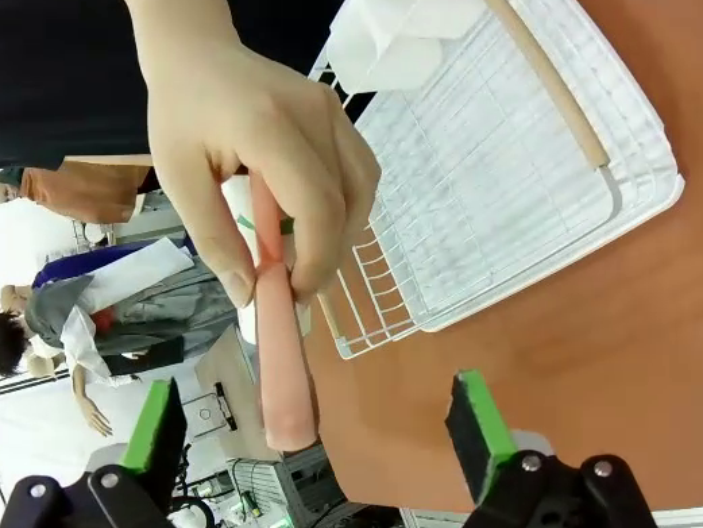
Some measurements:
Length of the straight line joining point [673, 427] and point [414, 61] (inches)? Approximately 17.8 inches.
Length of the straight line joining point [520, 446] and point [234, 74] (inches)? Approximately 8.0 inches.
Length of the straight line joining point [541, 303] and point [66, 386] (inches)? Approximately 130.6 inches.
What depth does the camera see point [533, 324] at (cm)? About 53.1 centimetres from the camera.
